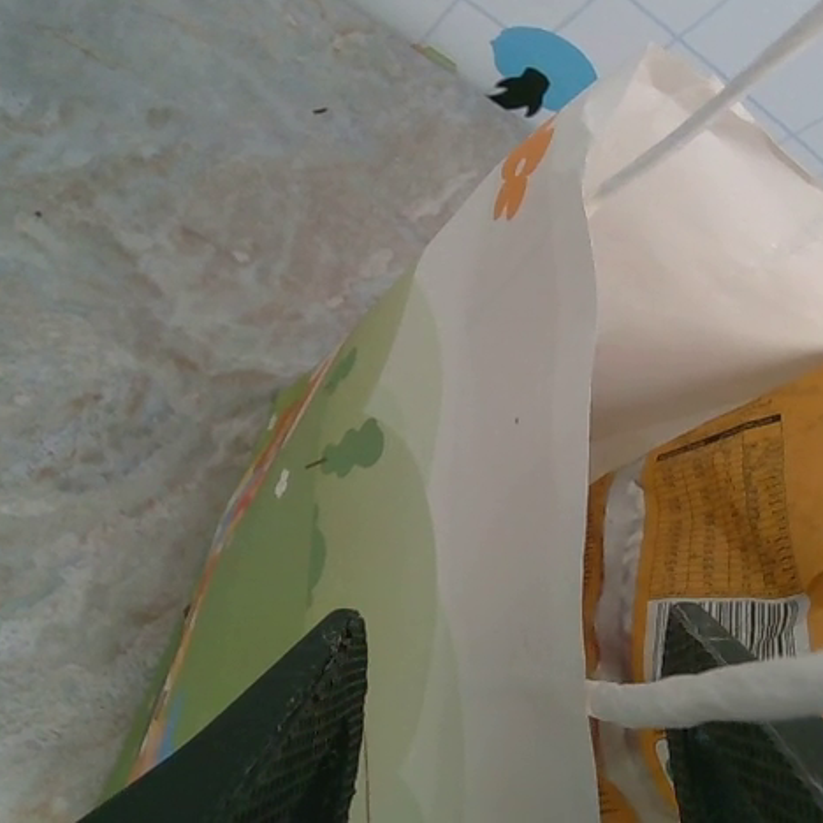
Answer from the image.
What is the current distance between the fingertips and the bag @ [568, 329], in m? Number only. 0.046
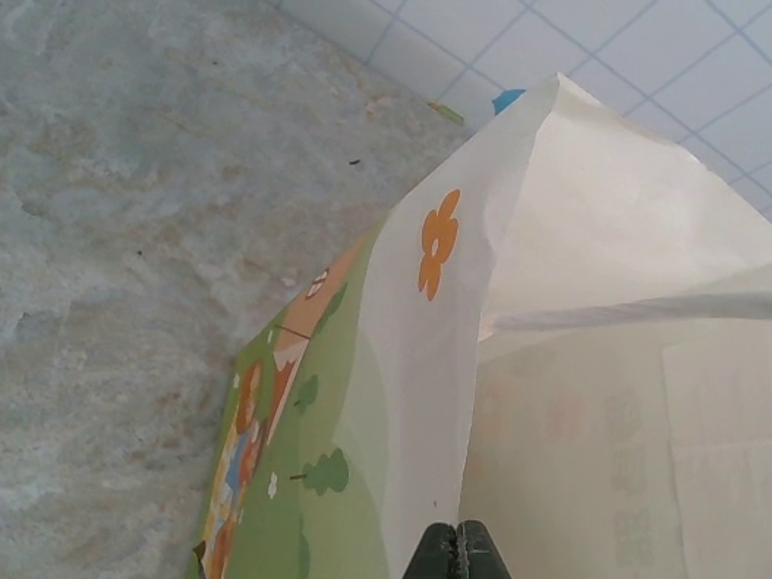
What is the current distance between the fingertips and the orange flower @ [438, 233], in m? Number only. 0.063
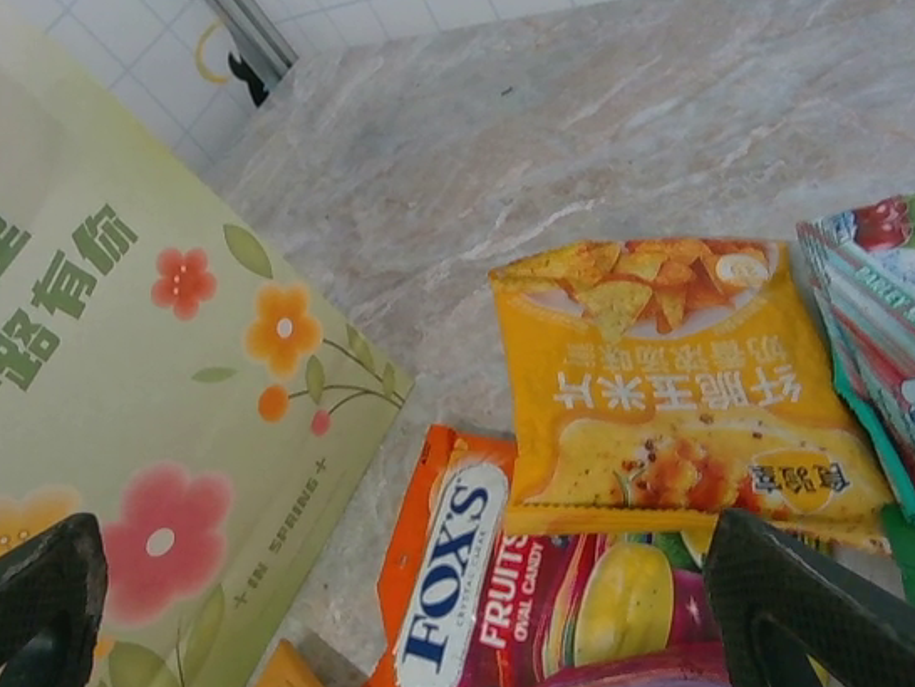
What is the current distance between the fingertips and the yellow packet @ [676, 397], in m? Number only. 0.180
